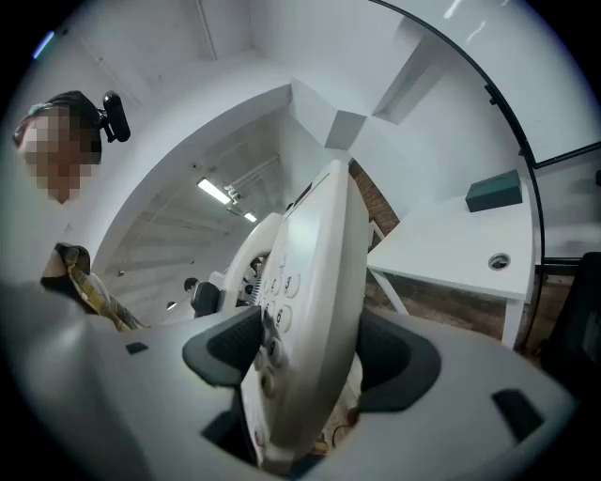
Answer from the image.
How far away does the telephone located at [309, 302] sit from the point where this was shot (millimetres)? Tell me briefly. Looks like 61 mm.
Which is closer to the camera if you compare the spot at [297, 289] and the spot at [398, 174]? Answer in a sentence. Pretty sure it's the spot at [297, 289].
Let me know the depth of the spot at [351, 318]. In millimetres, please. Tell me briefly. Somewhere near 69 mm.
Estimate how far from the lens the spot at [242, 293] is. In millimetres, please. Tell me briefly. Roughly 216 mm from the viewpoint.
Quick sanity check: the spot at [430, 269] more than 700 mm out from the camera? Reply YES or NO. NO.
Find the depth of the spot at [300, 263]. In millimetres, please. Answer in a sentence. It's roughly 81 mm from the lens.
